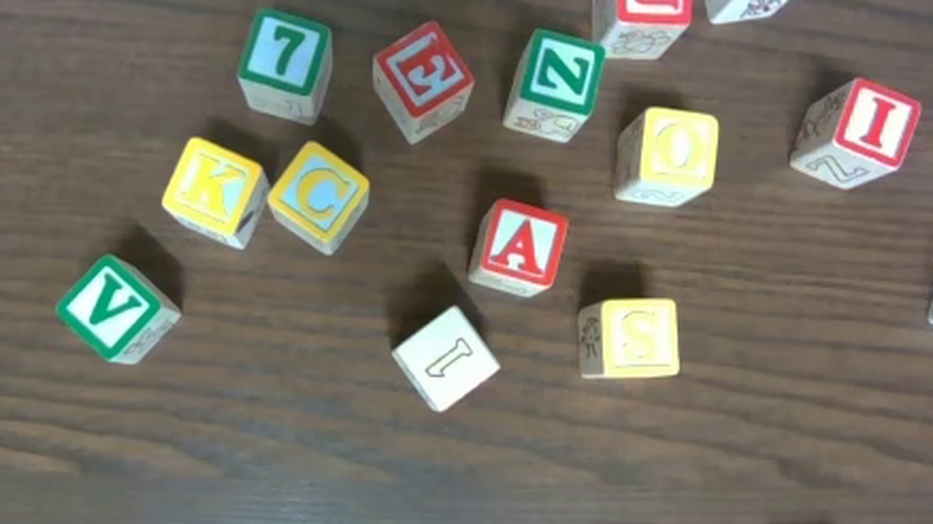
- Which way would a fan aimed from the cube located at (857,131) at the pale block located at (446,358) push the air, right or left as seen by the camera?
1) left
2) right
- 1
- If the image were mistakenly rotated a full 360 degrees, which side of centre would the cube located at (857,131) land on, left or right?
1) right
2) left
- 1
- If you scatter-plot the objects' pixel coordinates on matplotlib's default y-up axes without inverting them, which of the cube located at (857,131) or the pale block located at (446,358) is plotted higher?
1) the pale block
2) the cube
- 1
